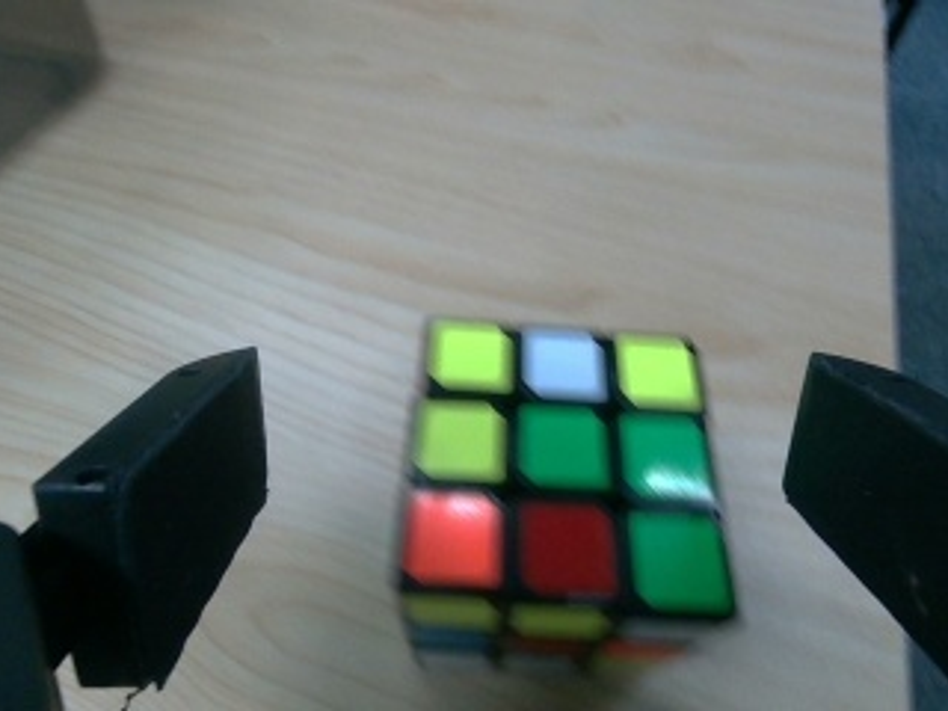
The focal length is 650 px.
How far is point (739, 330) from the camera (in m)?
0.205
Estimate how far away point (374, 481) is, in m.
0.174
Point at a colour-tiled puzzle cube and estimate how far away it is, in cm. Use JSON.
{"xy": [564, 555], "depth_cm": 10.7}
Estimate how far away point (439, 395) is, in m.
0.125
